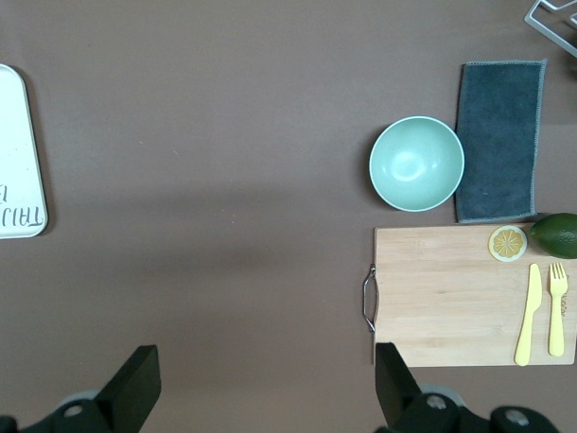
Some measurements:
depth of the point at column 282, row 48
53.7 centimeters
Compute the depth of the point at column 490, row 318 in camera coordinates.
58.6 centimeters
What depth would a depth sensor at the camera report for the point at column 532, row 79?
53.0 centimeters
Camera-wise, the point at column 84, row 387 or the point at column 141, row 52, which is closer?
the point at column 141, row 52
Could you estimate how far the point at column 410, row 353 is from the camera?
60.0 centimeters
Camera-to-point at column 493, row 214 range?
56.7 centimeters
